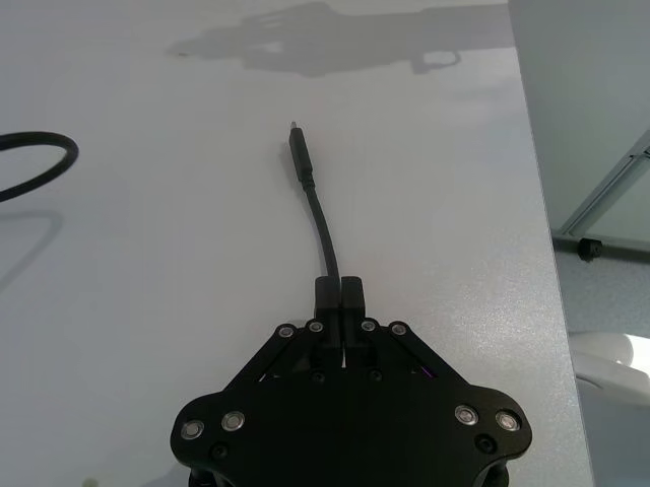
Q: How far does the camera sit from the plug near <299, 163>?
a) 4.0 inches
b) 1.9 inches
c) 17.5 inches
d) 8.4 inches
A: d
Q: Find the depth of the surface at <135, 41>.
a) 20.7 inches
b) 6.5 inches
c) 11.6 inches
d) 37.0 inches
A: c
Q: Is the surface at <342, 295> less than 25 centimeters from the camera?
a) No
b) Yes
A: b
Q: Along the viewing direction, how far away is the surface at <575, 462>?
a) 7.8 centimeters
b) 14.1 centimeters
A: b
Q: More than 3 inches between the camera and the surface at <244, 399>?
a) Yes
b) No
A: a
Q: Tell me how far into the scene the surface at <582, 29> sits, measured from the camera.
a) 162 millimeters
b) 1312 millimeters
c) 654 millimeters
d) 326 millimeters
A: c
